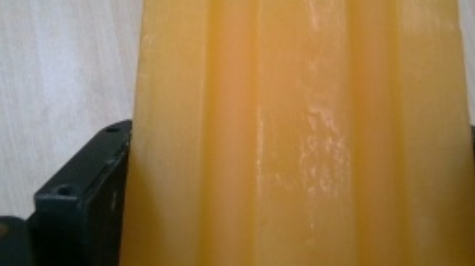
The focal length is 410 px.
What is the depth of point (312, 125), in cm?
7.8
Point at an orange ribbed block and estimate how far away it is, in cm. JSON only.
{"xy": [304, 233], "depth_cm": 7.4}
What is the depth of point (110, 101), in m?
0.208
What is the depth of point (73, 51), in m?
0.213
